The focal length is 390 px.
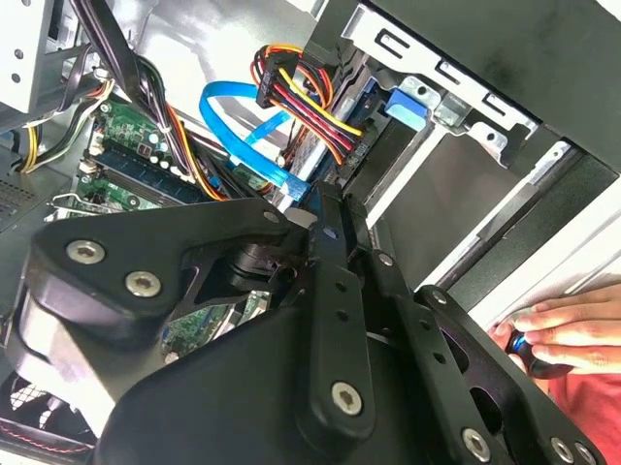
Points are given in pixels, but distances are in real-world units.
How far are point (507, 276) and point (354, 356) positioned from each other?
13.5cm

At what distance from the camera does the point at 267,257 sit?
0.113 metres

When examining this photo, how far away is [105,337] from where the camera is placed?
0.070 metres

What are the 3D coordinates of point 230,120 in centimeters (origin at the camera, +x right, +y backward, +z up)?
(-6.7, -32.7, 9.3)

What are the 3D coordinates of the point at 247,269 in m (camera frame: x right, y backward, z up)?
(-0.018, -0.114, -0.012)

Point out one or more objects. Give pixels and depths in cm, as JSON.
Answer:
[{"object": "disk", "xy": [408, 106], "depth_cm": 15.6}]

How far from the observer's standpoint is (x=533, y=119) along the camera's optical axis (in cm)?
14.7

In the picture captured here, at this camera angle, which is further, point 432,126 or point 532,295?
point 532,295

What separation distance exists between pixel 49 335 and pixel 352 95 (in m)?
0.146

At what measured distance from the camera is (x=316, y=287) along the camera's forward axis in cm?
9.1

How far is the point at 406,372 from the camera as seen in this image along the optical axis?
0.284 ft

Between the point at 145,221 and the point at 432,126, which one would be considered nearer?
the point at 145,221

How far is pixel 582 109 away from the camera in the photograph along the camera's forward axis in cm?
14.0

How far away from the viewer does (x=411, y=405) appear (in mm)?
80

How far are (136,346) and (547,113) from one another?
15.4 cm

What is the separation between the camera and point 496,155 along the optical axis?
16.9 cm

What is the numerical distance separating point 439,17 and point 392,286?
3.54 inches

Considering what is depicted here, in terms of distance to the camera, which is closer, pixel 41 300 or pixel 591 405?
pixel 41 300
